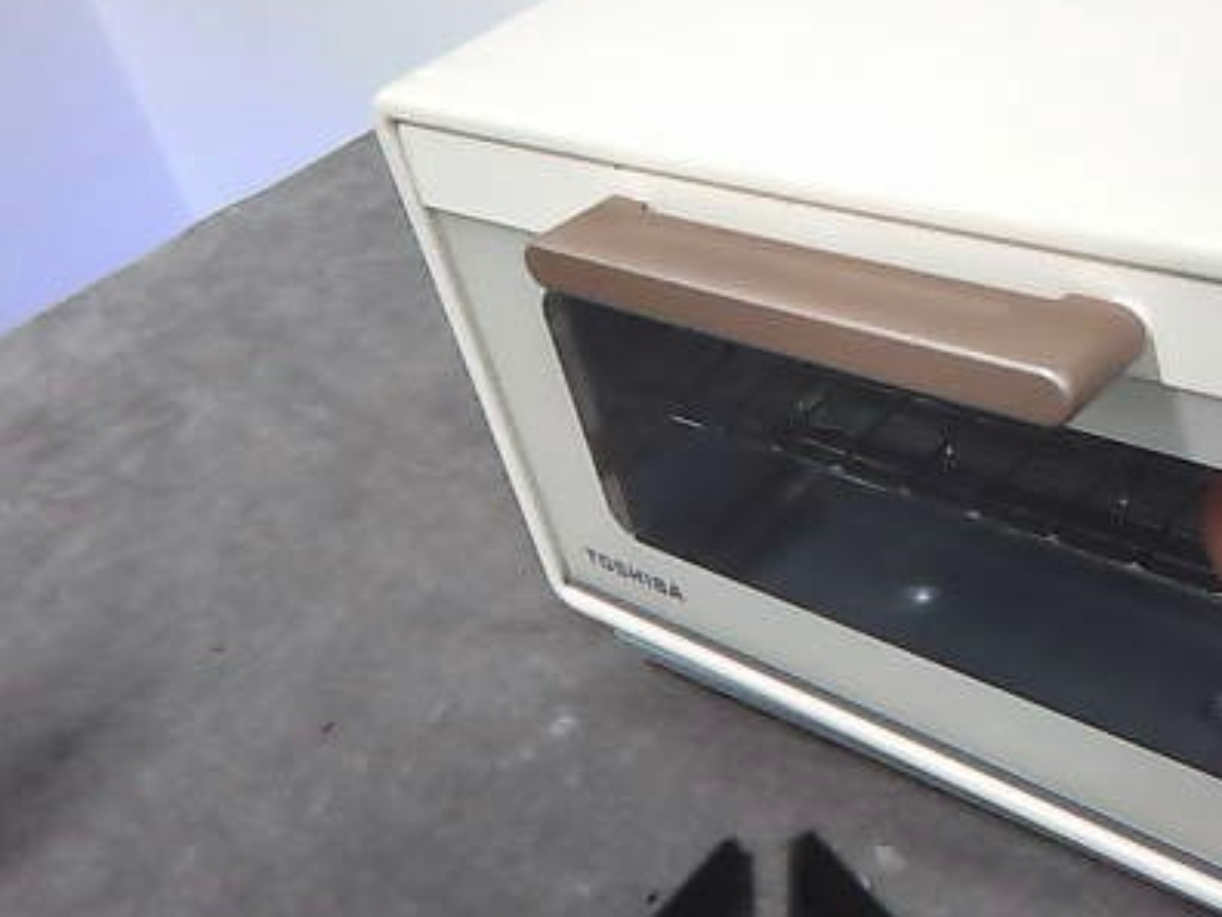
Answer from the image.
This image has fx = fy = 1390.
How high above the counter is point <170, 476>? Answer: ~0.0cm
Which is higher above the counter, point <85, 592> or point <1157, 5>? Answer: point <1157, 5>
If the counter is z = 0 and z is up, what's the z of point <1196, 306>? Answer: ~19.0cm
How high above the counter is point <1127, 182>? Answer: ~20.1cm
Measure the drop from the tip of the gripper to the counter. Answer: ~22.0cm
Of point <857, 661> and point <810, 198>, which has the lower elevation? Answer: point <857, 661>
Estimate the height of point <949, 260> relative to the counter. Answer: ~19.0cm
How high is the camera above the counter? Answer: ~32.1cm
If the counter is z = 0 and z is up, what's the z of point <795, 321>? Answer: ~18.6cm
